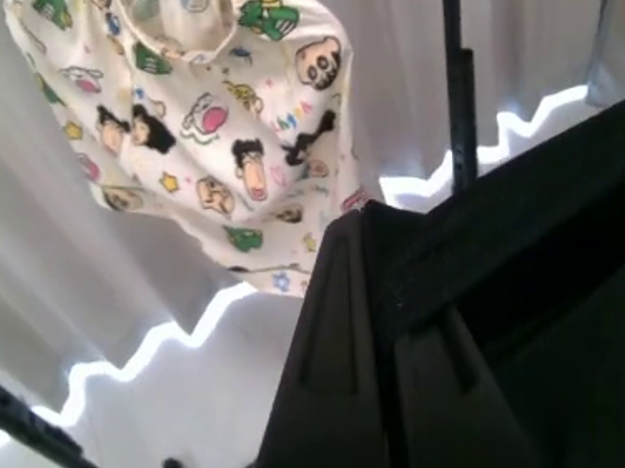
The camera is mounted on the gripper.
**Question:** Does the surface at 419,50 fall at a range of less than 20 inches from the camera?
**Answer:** no

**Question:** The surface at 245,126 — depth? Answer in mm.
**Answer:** 498 millimeters or so.

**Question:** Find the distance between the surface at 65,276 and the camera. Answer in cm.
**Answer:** I'd say 117.3 centimeters.

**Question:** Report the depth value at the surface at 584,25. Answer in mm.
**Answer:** Close to 1537 millimeters.

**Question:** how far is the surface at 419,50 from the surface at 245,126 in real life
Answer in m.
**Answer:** They're about 0.925 meters apart.

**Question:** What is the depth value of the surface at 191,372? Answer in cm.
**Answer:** Around 132.0 centimeters.

